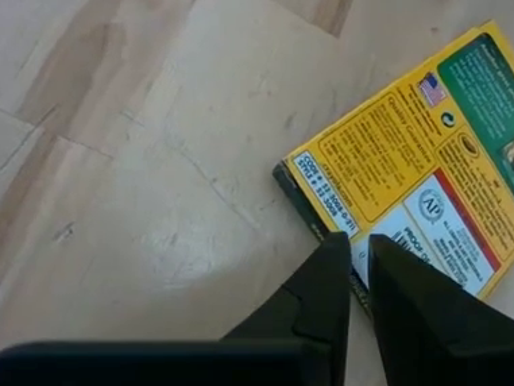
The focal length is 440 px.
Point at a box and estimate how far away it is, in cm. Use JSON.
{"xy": [445, 168], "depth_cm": 13.6}
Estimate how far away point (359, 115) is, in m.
0.126
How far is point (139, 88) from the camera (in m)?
0.109
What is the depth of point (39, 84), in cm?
10.0
